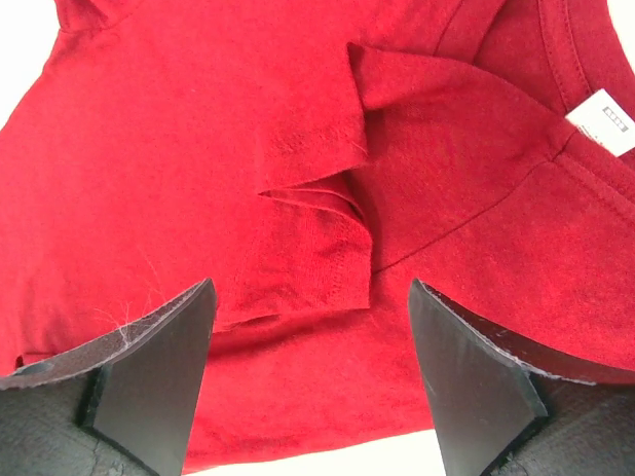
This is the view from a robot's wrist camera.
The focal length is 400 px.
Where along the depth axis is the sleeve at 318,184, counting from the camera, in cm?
Around 20.7 cm
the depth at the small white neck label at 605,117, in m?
Around 0.166 m
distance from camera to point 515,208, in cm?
Around 18.2 cm
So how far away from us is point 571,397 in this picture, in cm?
Around 5.6 cm
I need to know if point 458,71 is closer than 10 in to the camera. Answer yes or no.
Yes
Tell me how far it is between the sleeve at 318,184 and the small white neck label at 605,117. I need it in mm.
Around 129 mm
